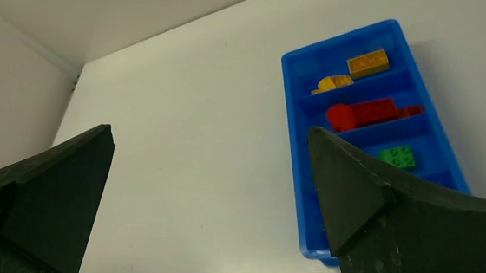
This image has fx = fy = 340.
1. If you want to line up with the green brick, is it a left or a right move?
right
2. How much more forward travel do the fingers need to be level with the green brick?
approximately 16.1 centimetres
